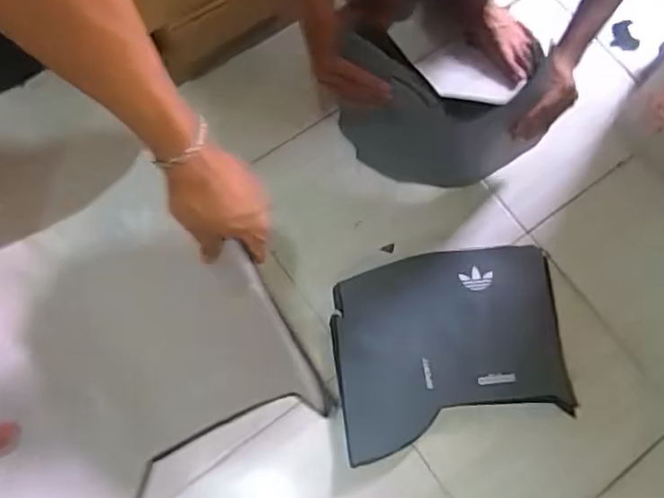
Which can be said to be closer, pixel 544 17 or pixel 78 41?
pixel 78 41

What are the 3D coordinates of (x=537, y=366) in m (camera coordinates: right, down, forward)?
(0.330, 0.189, 0.986)

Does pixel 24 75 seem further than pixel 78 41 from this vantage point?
Yes

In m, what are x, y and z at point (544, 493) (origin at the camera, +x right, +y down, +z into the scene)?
(0.324, 0.372, 0.937)

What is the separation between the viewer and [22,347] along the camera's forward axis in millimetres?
568

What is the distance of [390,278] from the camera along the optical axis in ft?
3.402

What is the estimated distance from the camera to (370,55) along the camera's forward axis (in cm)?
80.0

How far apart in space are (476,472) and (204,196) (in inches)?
27.30

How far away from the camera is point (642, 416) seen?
1.013 meters

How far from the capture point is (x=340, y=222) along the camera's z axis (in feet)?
3.504

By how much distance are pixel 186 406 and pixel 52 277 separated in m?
0.180

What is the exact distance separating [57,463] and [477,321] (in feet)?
2.203

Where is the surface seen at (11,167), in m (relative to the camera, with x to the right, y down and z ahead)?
(-0.552, -0.139, 1.053)

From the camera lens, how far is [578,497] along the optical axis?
93.6 cm

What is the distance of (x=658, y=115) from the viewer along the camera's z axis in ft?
3.343

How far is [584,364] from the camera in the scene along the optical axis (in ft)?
3.335

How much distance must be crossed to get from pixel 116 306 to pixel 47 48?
0.956 feet

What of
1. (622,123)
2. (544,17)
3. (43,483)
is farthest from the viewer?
(544,17)

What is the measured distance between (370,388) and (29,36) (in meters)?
0.752

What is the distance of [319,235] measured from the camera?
1.058 meters

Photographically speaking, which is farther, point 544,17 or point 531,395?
point 544,17

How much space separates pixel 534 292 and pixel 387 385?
28.9cm

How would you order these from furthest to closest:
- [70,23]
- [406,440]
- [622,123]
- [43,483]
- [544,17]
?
1. [544,17]
2. [622,123]
3. [406,440]
4. [43,483]
5. [70,23]
